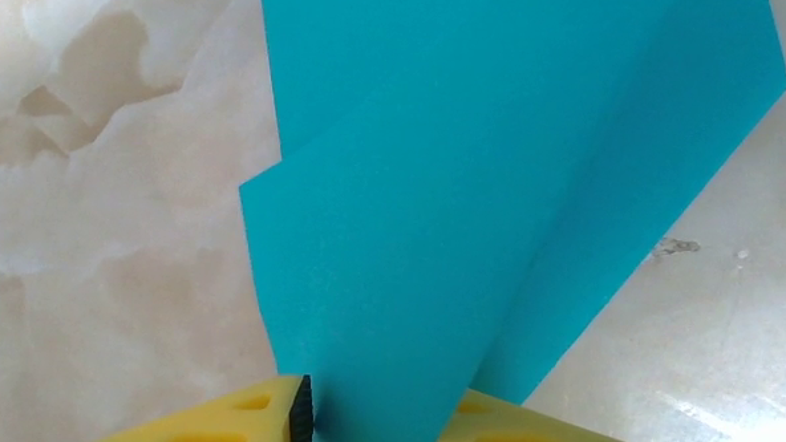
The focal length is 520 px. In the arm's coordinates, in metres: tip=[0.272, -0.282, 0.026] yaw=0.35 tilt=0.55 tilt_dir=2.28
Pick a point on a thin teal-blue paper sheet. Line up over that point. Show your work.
Thin teal-blue paper sheet: at (466, 1)
Where the gripper would land: (360, 403)
Offset right in the picture: about 0.019 m
Offset up in the picture: about 0.077 m
Picture right, in the arm's axes = (cos(yaw), sin(yaw)) = (cos(0.35), sin(0.35)) = (0.939, 0.343)
Picture up, in the arm's axes = (-sin(yaw), cos(yaw)) = (-0.343, 0.939)
Move = offset right * picture right + offset up * picture up = 0.019 * (0.939, 0.343) + 0.077 * (-0.343, 0.939) = (-0.009, 0.079) m
Goal = tip + move = (0.272, -0.282) + (-0.009, 0.079) = (0.263, -0.203) m
Distance to move = sqrt((-0.009)^2 + 0.079^2) = 0.080 m
Lined up to begin with (within 0.02 m)? 0.080 >= 0.02, so no
